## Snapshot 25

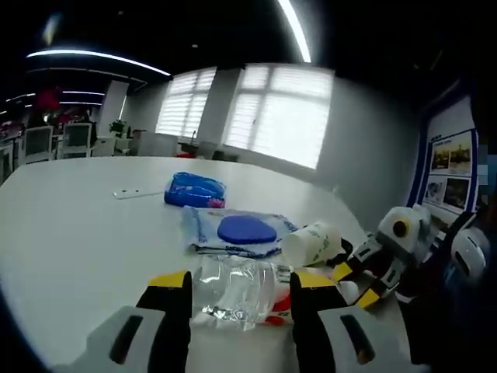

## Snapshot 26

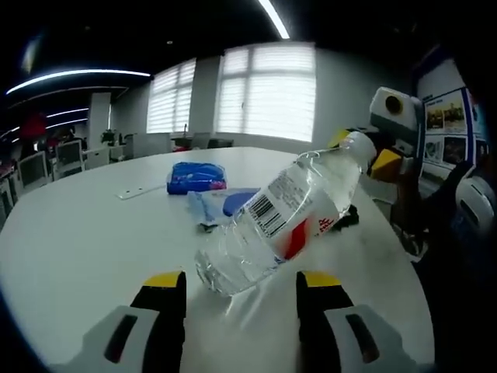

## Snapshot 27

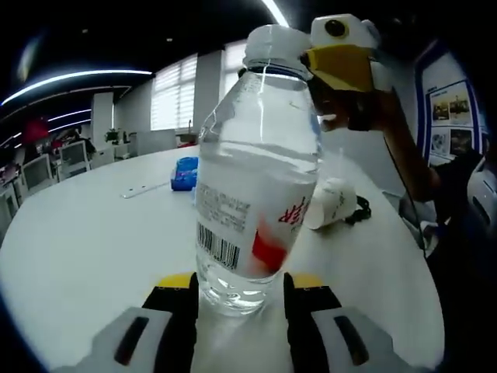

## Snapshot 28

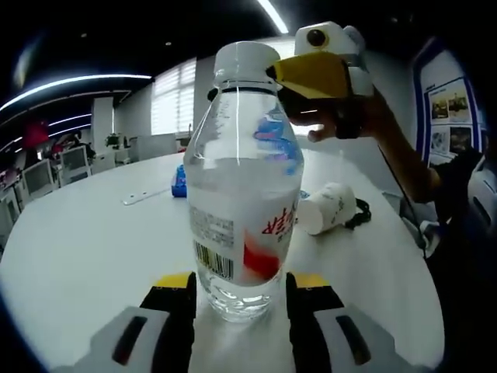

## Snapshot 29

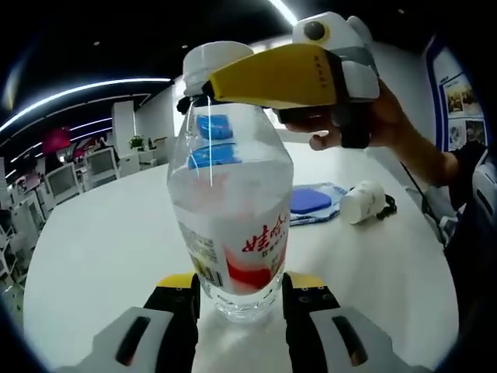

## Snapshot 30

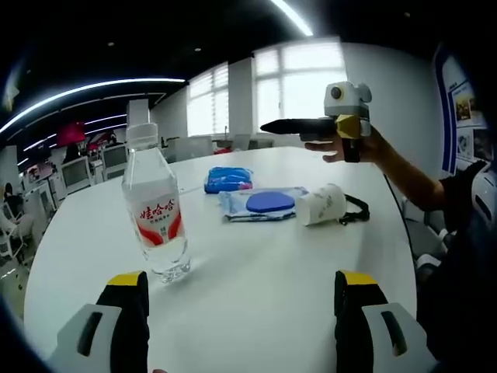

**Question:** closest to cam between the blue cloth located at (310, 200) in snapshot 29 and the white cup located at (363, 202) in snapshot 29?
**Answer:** The white cup

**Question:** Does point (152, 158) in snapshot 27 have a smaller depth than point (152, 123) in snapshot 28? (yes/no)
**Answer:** Yes

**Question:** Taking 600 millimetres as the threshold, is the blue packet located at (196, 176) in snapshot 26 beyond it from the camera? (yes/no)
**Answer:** No

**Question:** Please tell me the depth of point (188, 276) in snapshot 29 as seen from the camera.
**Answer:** About 92 millimetres

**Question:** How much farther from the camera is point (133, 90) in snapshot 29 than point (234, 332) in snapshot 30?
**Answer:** 3167 millimetres

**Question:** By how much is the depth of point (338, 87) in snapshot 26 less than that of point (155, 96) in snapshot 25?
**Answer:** 1935 millimetres

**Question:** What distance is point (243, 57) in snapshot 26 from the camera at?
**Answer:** About 2129 millimetres

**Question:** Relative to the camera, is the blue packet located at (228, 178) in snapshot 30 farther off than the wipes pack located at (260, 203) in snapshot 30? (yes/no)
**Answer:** Yes

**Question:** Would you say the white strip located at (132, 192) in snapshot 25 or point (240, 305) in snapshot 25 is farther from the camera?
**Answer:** The white strip located at (132, 192) in snapshot 25

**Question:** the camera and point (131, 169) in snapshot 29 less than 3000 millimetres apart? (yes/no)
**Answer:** Yes

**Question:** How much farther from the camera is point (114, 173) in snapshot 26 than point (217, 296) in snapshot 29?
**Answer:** 399 millimetres

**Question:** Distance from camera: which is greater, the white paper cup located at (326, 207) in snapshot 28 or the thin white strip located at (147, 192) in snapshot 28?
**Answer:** The thin white strip

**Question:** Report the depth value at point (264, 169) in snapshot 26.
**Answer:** About 685 millimetres

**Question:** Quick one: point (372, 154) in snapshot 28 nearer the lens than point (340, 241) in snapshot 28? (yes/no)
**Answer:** No

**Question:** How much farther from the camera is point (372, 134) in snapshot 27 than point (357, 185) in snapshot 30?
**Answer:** 1063 millimetres

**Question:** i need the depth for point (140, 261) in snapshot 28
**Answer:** About 159 millimetres

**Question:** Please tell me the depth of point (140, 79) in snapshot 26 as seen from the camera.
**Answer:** About 3112 millimetres

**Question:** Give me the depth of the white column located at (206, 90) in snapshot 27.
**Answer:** About 2584 millimetres

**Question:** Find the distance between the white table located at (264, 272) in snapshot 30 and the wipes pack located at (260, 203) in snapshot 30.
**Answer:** About 175 millimetres

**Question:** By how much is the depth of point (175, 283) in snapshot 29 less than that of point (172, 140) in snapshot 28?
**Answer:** 1692 millimetres

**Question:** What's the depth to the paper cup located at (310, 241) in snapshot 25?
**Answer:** About 213 millimetres

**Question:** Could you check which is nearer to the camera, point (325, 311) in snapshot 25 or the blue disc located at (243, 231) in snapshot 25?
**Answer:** Point (325, 311) in snapshot 25

